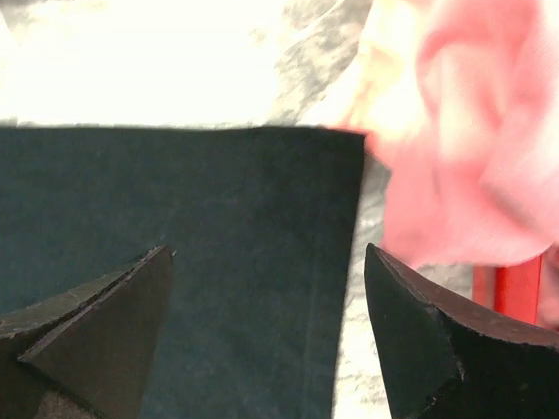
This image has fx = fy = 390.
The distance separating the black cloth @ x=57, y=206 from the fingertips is 14.9 cm.
